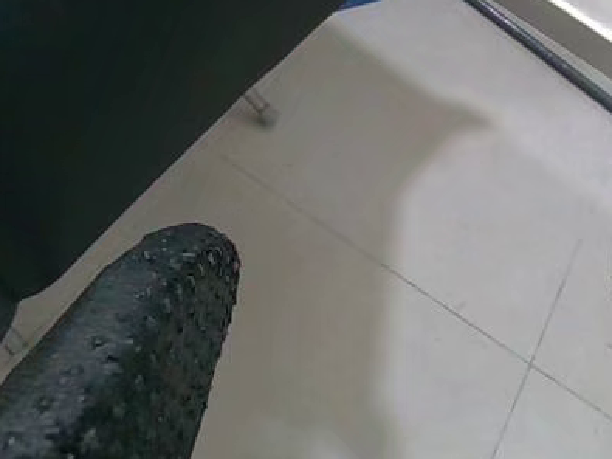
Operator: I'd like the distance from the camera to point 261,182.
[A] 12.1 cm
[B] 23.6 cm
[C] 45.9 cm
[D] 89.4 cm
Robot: D
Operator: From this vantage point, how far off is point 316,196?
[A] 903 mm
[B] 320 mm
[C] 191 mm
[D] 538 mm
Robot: A
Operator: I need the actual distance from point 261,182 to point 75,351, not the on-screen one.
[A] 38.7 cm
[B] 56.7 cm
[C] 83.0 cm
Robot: C
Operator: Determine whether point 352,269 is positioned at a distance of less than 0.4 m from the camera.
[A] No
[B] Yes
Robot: A
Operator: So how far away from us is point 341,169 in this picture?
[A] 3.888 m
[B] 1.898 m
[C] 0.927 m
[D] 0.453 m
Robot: C
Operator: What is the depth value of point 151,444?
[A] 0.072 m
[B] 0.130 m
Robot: A
